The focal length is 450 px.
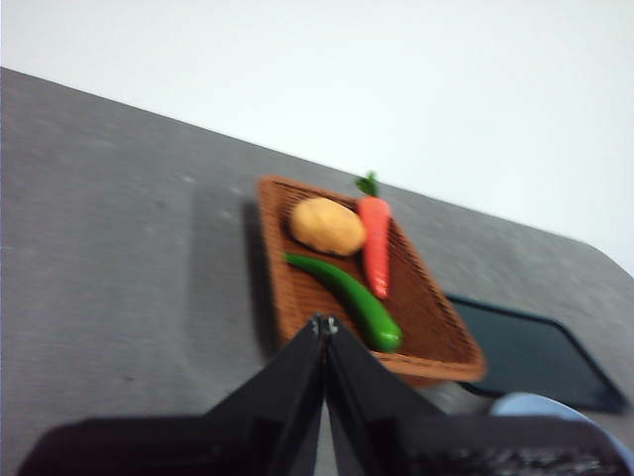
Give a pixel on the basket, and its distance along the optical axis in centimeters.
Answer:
(436, 328), 45.2 centimeters

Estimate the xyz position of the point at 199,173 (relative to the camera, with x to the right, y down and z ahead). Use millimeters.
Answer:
(-169, -89, 611)

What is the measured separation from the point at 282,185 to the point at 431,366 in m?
0.284

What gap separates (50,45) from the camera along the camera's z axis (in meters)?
0.627

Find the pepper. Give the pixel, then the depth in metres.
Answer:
(347,298), 0.459 metres

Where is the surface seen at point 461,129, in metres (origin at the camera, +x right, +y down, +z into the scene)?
(0.264, -0.211, 0.872)

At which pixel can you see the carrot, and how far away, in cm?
(375, 254), 52.7 cm

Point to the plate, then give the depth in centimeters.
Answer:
(530,405), 45.3 centimeters

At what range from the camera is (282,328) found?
33.8 centimetres

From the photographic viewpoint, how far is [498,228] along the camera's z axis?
94.9cm

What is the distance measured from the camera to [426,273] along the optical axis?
503 millimetres

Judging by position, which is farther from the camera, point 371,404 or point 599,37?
point 599,37

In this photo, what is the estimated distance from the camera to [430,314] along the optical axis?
1.528ft

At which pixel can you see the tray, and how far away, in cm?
(535, 358), 56.7 cm

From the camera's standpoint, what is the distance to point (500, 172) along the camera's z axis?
0.954m

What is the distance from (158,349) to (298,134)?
0.535 meters

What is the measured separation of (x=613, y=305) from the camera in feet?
2.792

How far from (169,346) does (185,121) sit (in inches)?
19.10

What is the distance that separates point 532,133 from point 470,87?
0.620 feet

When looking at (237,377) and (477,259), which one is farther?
(477,259)

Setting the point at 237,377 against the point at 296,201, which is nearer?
the point at 237,377

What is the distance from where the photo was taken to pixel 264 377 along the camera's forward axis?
9.2 cm

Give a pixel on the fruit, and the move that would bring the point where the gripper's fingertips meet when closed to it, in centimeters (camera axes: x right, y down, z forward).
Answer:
[327, 224], offset (0.4, -4.3, 37.9)
